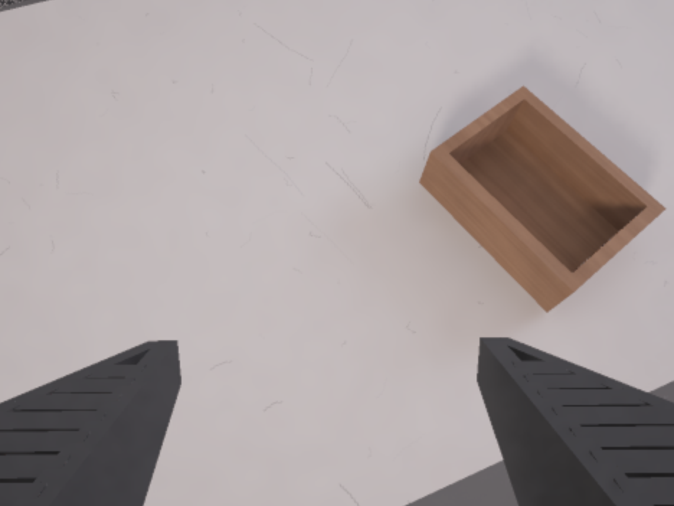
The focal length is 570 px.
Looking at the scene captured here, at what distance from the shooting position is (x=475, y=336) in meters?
0.301

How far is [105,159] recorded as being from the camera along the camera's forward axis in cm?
33.0

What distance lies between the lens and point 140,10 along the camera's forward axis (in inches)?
14.82

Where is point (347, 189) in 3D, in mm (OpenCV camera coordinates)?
(6, -37, 331)

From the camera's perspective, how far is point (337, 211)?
32.5 cm

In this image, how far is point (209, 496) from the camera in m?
0.265

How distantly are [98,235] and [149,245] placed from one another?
0.029 meters

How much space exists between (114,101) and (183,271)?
125 millimetres

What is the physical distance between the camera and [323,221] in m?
0.322

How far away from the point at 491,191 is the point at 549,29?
144 mm

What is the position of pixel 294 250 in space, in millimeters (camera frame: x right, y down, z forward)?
(-24, -2, 314)

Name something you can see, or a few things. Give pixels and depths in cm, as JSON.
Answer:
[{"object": "tray", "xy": [539, 195], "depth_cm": 33.3}]

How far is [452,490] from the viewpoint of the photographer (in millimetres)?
273

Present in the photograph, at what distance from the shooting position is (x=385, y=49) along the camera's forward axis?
0.375 metres
